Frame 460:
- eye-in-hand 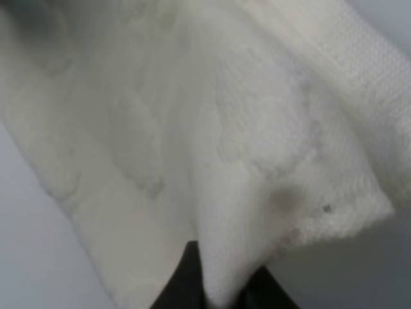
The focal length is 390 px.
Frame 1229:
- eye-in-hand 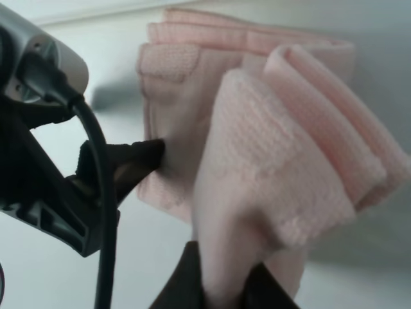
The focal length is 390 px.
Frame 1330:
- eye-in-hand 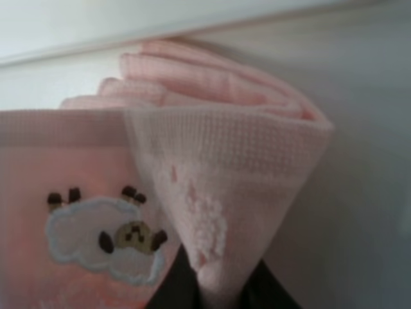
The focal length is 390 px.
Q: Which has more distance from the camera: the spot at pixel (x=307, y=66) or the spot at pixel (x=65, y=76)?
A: The spot at pixel (x=65, y=76).
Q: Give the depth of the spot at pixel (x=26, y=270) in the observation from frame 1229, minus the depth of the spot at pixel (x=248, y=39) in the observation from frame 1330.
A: 11.2 inches.
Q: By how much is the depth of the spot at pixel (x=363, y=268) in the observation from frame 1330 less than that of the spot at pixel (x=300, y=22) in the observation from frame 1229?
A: 3.3 inches.
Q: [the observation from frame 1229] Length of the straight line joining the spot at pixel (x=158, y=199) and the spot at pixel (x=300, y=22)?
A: 5.8 inches.
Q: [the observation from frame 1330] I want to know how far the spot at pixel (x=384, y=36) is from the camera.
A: 4.0 inches.
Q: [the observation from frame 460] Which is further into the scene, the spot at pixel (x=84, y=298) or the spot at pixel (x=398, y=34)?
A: The spot at pixel (x=84, y=298).
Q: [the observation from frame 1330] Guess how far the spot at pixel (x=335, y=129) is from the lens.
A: 4.4 inches.
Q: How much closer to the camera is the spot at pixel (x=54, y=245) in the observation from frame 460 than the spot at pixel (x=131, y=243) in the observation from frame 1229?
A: 3.1 inches.
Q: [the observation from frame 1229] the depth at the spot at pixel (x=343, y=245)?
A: 7.9 inches.
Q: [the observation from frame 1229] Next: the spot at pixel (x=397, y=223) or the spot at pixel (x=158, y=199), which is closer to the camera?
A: The spot at pixel (x=397, y=223).
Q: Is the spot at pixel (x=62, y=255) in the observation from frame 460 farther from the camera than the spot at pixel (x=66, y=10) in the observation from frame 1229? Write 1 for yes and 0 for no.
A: 0
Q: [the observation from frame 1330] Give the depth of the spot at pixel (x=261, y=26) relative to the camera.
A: 5.0 inches.
